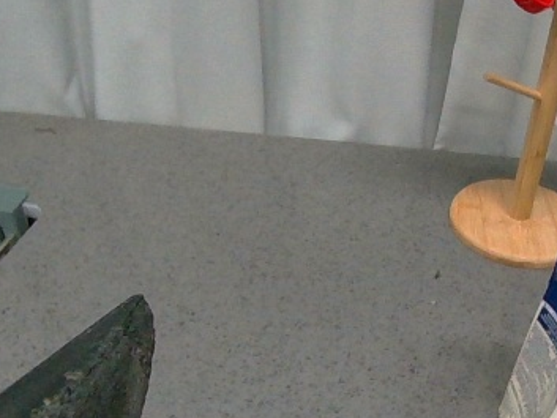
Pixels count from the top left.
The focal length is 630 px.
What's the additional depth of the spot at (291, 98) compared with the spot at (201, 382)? approximately 27.6 centimeters
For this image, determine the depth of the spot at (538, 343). approximately 35.4 centimeters
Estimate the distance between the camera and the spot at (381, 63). approximately 66.3 centimeters
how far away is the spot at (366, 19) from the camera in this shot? approximately 64.0 centimeters
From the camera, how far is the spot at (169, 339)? approximately 47.5 centimeters
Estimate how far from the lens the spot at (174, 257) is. approximately 55.5 centimeters
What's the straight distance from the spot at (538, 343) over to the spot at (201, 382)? approximately 22.6 centimeters
